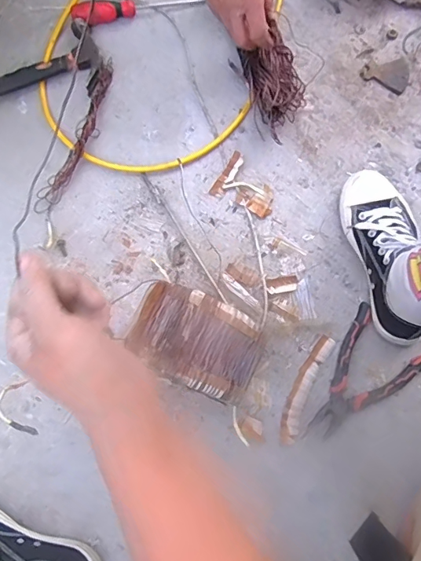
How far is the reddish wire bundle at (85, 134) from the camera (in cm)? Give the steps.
Endpoints: (110, 64), (42, 212)
Real span ≈ 25.6 cm
Apparent span = sqrt((110 - 42)^2 + (212 - 64)^2) = 163 px
Focal length ≈ 440 px
Distance = focal length * real span / apparent span = 440 * 25.6 / 163 = 69.1 cm
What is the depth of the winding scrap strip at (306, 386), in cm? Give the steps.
Endpoints: (326, 335), (282, 443)
Real span ≈ 16.5 cm
Apparent span = sqrt((326 - 282)^2 + (443 - 335)^2) = 117 px
Distance = focal length * real span / apparent span = 440 * 16.5 / 117 = 62.1 cm
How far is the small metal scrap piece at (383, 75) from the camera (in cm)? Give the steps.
Endpoints: (359, 75), (409, 75)
Real span ≈ 8.2 cm
Apparent span = 409 - 359 = 50 px
Distance = focal length * real span / apparent span = 440 * 8.2 / 50 = 72.2 cm
